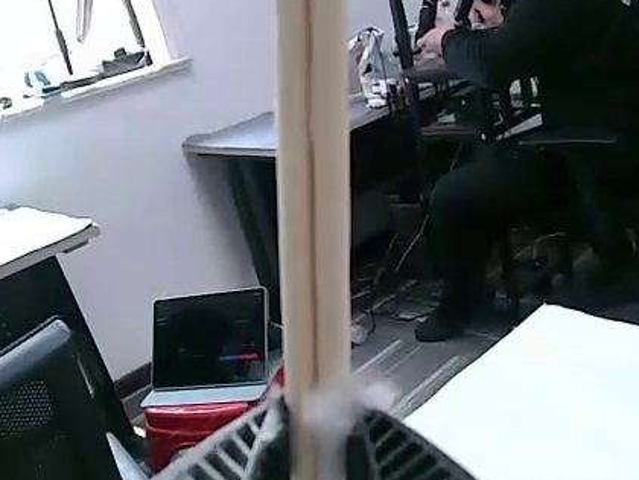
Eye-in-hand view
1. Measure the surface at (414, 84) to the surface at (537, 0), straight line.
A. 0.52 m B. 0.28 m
A
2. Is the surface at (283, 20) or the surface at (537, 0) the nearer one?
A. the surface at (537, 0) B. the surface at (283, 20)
B
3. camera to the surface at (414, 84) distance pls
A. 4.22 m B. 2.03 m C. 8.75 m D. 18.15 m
B
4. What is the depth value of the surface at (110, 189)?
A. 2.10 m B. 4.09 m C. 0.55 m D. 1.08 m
A
